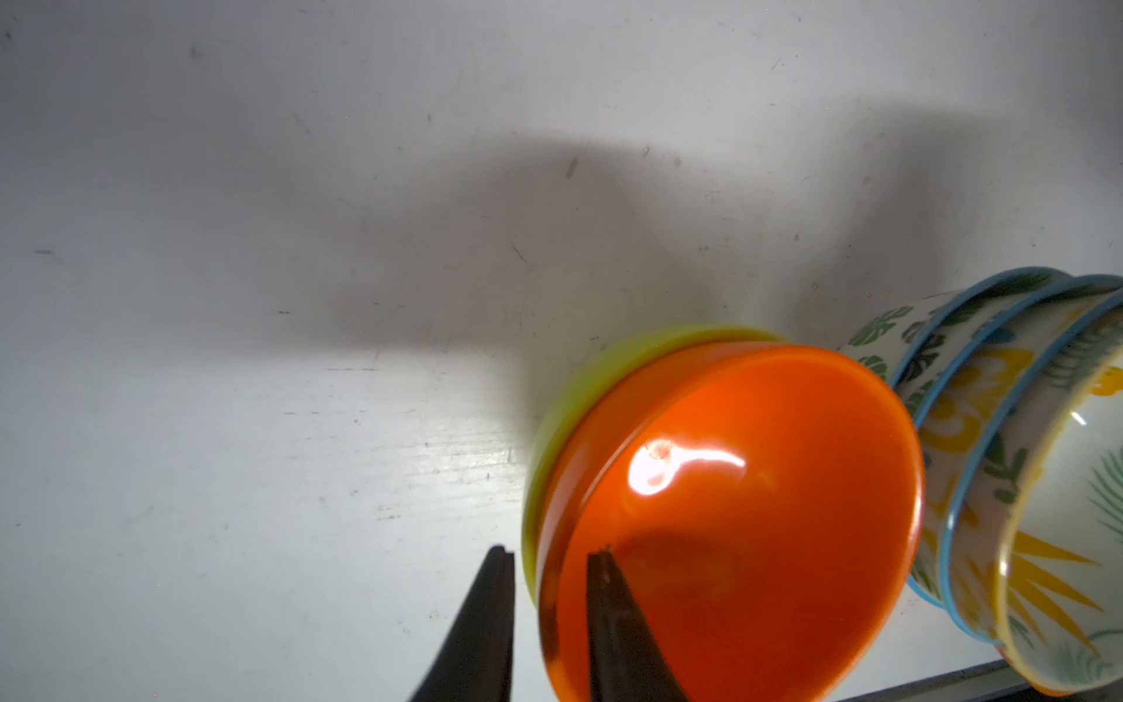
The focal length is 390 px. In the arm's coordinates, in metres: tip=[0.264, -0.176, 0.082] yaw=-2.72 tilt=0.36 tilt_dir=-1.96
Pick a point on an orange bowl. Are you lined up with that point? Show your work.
Orange bowl: pixel (739, 469)
Where the gripper would land: (556, 566)
Error right in the picture ≈ 0.074 m
Error up in the picture ≈ -0.001 m
Picture right, in the arm's axes = (cos(yaw), sin(yaw)) = (cos(-2.72), sin(-2.72)) = (-0.912, -0.409)
Picture up, in the arm's axes = (-sin(yaw), cos(yaw)) = (0.409, -0.912)
Move = error right × picture right + error up × picture up = 0.074 × (-0.912, -0.409) + (-0.001) × (0.409, -0.912) = (-0.068, -0.029) m
Goal = tip + move = (0.264, -0.176) + (-0.068, -0.029) = (0.196, -0.205) m
Length of the move = √((-0.068)² + (-0.029)²) = 0.074 m
Lined up (within 0.02 m)? 0.074 ≥ 0.02, so no
